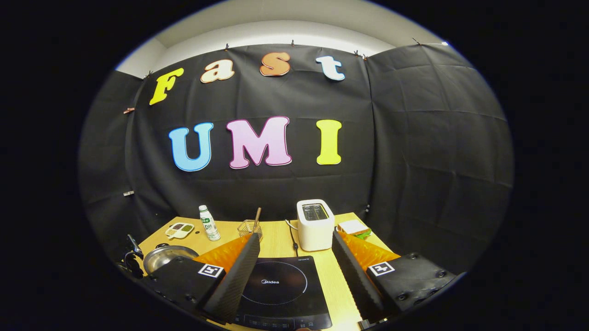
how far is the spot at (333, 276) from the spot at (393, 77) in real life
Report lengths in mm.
1317mm
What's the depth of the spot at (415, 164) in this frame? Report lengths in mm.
648mm
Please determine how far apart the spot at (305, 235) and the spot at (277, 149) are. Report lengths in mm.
554mm
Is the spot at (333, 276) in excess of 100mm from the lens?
yes
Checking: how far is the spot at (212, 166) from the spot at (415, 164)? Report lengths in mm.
1206mm
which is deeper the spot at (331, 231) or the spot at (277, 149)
the spot at (277, 149)
